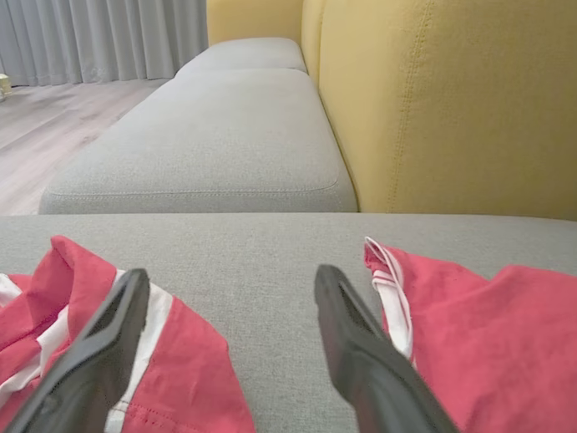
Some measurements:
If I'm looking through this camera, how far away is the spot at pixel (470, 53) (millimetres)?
I'd say 531 mm.
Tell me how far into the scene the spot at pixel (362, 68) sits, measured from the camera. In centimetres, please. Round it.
75 cm or so.
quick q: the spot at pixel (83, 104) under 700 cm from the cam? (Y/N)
Y
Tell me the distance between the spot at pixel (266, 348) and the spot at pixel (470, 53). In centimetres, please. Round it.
Just about 44 cm.
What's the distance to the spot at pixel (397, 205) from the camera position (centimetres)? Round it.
It's roughly 64 cm from the lens.
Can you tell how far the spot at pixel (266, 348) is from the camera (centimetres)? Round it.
I'd say 29 cm.
